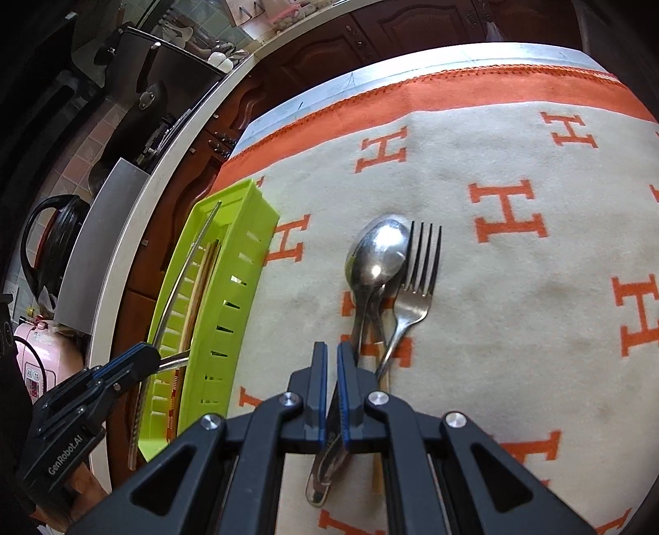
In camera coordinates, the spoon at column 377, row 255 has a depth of 0.148 m.
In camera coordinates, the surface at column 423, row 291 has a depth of 0.135 m.
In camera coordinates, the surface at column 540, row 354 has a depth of 0.089 m.
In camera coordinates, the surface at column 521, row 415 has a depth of 0.084 m.
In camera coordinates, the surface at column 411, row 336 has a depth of 0.130 m.
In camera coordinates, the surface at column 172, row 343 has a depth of 0.237 m.
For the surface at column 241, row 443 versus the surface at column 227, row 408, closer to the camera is the surface at column 241, row 443.
